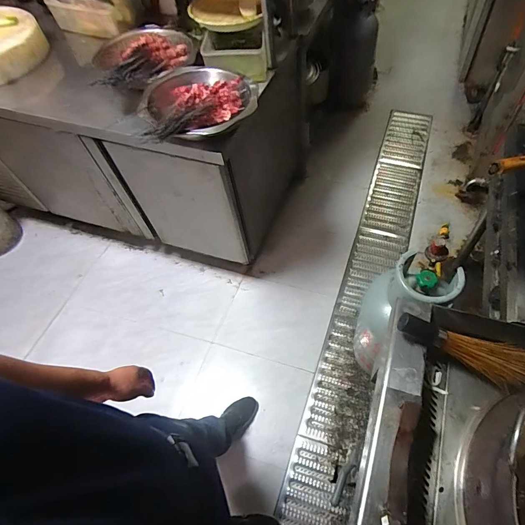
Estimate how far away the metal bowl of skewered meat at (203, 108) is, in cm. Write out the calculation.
Edges: (138, 107), (253, 97)
True size: about 37.0 cm
Apparent size = sqrt((253 - 138)^2 + (107 - 97)^2) = 115 px
Focal length: about 330 px
Depth = focal length * true size / apparent size = 330 * 37.0 / 115 = 106.2 cm
